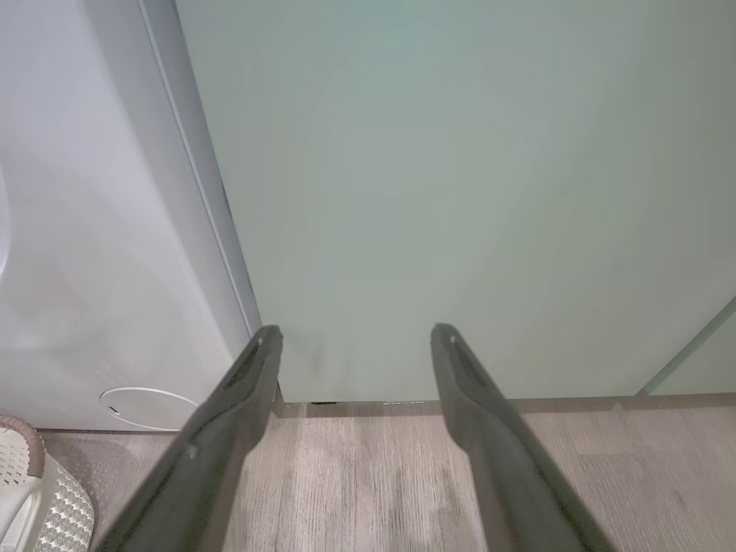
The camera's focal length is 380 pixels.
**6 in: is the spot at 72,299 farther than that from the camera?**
yes

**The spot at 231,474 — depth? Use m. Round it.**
~0.07 m

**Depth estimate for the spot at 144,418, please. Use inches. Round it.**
~17 in

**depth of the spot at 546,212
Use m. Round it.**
~0.27 m

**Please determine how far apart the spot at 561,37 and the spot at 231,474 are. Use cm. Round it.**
~24 cm

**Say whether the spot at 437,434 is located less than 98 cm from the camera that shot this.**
yes

